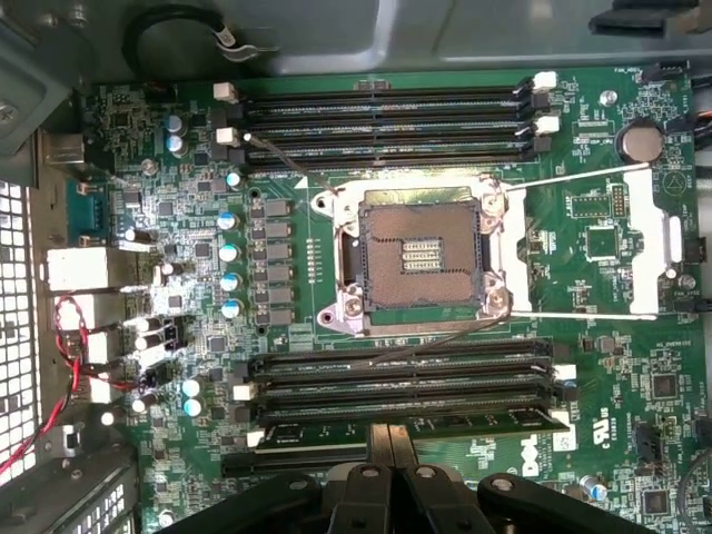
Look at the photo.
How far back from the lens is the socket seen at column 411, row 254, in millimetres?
217 mm
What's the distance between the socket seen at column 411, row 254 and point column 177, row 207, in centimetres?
11.7 cm
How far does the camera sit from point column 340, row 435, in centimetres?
19.7 cm
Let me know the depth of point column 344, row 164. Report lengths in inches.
8.5 in
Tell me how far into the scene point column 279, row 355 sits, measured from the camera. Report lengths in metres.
0.213 m
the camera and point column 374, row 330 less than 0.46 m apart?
yep
